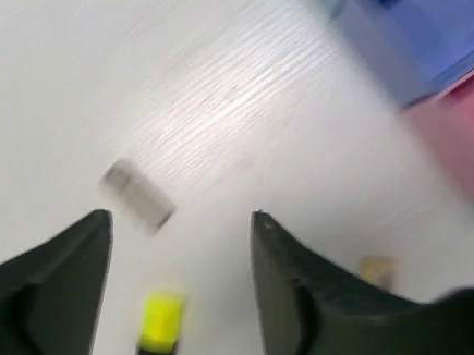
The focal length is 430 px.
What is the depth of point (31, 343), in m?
0.080
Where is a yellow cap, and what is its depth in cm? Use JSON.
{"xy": [165, 305], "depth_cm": 31.3}
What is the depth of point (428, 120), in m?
0.272
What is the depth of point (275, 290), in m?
0.101
